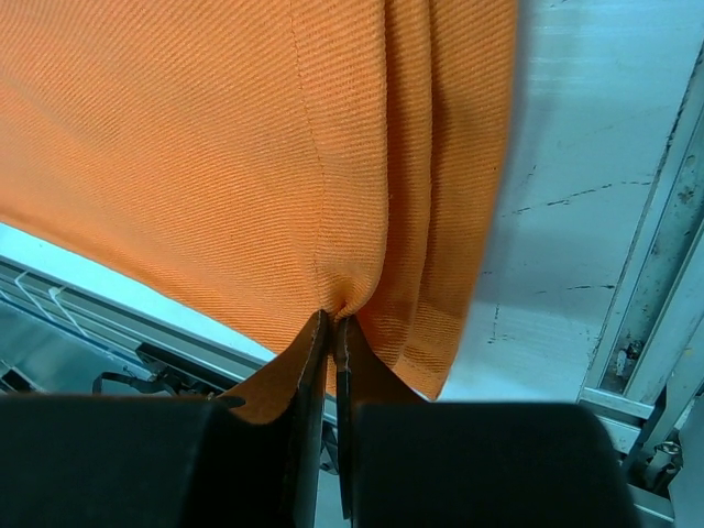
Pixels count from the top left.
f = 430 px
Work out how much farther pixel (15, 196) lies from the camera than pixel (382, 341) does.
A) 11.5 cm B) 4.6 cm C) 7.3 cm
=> A)
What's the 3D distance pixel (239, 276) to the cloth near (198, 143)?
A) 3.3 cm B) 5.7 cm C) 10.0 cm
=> B)
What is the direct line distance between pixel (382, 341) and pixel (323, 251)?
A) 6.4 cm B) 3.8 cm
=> B)
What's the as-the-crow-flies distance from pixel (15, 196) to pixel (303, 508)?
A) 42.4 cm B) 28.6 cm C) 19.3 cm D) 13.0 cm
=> B)
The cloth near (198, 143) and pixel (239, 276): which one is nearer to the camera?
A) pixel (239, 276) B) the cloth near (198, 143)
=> B)
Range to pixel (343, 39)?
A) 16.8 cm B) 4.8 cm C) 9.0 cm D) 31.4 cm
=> C)
